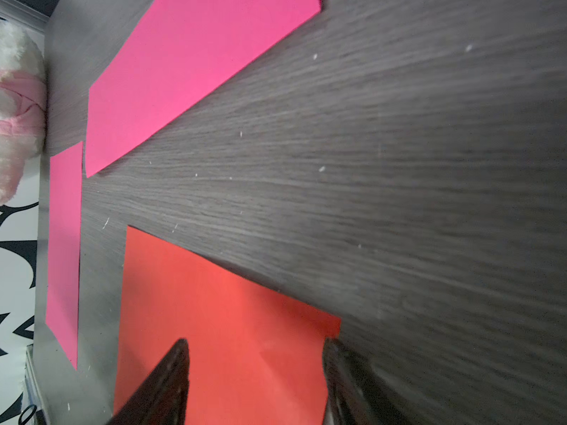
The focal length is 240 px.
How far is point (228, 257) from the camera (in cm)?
13.6
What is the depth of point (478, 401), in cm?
6.9
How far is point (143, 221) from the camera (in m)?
0.20
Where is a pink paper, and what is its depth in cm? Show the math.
Location: (64, 163)
Opposite edges: (61, 346), (66, 149)
Size in pixels = √((66 − 61)² + (346 − 149)²) = 197 px
Actual size ≈ 29.5 cm
Distance = focal length × actual size / size in pixels = 240 × 29.5 / 197 = 35.9 cm
